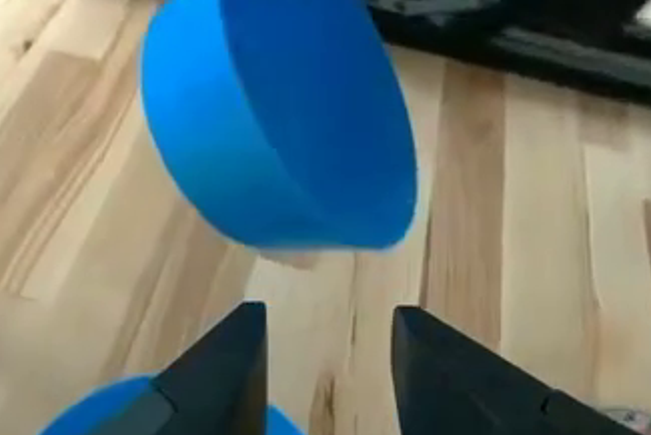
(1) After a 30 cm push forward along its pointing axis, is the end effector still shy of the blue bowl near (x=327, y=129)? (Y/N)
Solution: N
